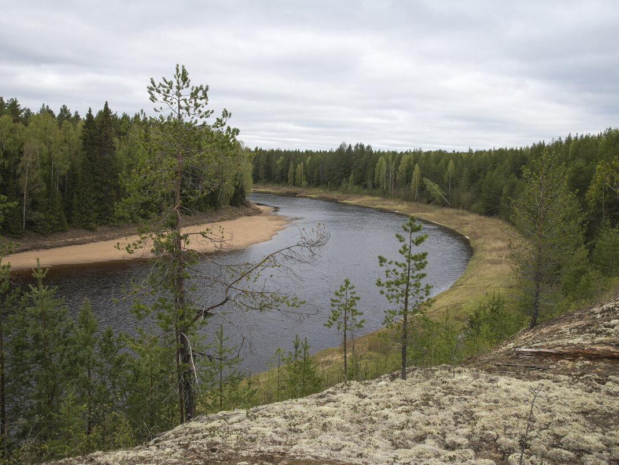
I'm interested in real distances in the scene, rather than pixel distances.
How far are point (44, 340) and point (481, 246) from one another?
5253cm

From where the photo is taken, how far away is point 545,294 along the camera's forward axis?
894 inches

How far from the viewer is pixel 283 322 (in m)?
29.2

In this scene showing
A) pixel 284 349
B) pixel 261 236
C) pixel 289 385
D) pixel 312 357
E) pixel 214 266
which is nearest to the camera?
pixel 289 385

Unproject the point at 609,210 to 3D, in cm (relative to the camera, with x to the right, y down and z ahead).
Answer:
(2998, -222, 4104)

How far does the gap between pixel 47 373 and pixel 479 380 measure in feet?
46.2

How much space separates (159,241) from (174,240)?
1.19 feet

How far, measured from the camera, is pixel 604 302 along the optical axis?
18.3 m

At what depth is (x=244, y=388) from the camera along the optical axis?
719 inches

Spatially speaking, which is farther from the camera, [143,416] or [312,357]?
[312,357]

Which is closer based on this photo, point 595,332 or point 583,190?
point 595,332

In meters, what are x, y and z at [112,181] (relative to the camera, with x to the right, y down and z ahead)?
(-28.36, -7.35, 58.78)

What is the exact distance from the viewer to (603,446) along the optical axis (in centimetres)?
771

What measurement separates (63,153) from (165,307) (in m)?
54.8

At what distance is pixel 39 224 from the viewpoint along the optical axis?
49895 millimetres

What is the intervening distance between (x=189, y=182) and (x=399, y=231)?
6086 cm

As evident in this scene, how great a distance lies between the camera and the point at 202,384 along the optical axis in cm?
1408

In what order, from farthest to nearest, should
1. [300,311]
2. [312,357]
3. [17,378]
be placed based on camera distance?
[300,311], [312,357], [17,378]

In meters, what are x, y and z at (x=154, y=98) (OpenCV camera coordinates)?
(-3.94, -3.41, 10.43)

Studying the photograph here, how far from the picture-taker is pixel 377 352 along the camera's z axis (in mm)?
23742

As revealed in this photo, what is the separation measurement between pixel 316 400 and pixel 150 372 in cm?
544

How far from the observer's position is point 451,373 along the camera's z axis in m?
13.8
